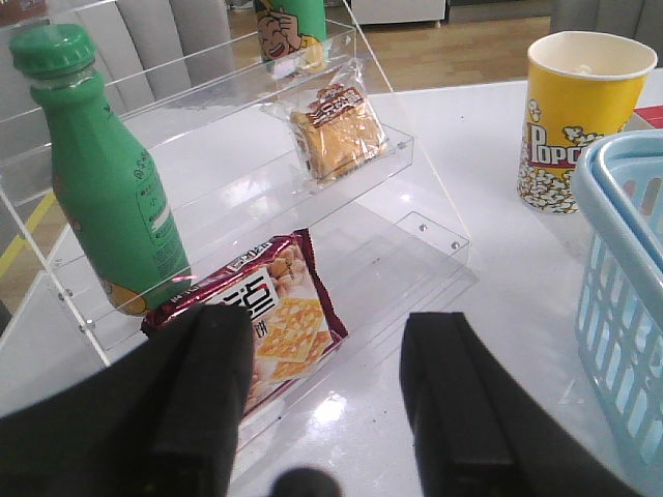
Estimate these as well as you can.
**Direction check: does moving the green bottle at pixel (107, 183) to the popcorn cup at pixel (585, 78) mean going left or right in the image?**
right

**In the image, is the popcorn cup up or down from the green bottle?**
up

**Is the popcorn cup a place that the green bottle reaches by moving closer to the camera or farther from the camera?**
farther

